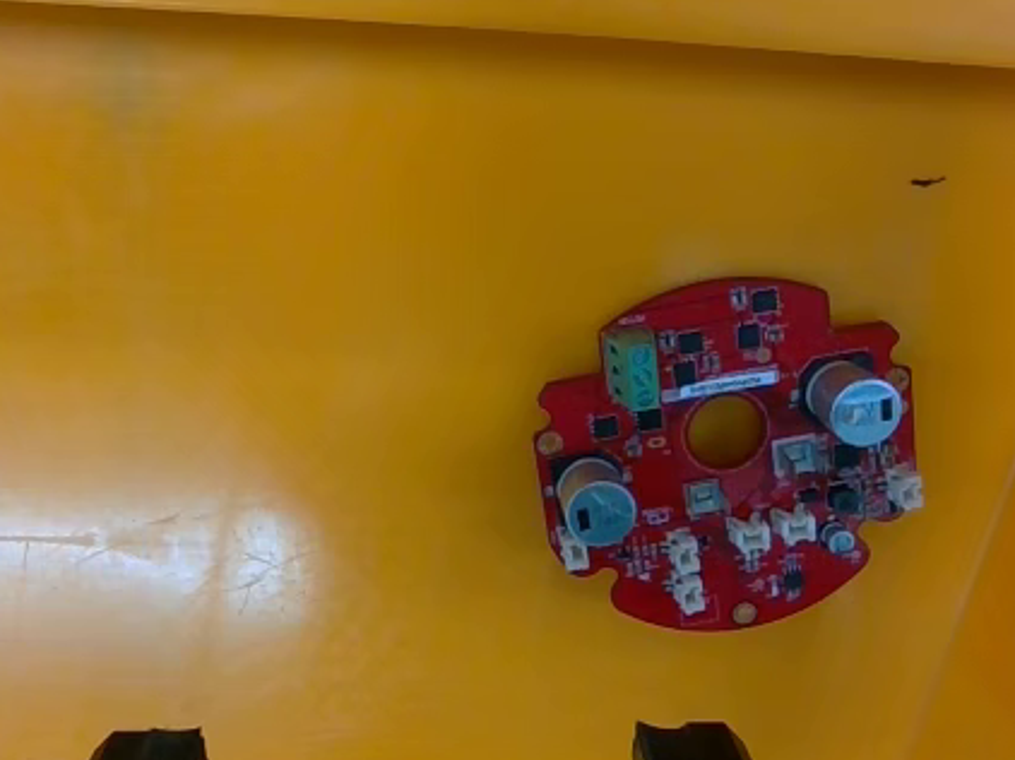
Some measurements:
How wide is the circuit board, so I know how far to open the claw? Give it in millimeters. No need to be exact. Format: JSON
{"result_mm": 92}
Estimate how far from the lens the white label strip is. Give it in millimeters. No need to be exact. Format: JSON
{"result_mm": 222}
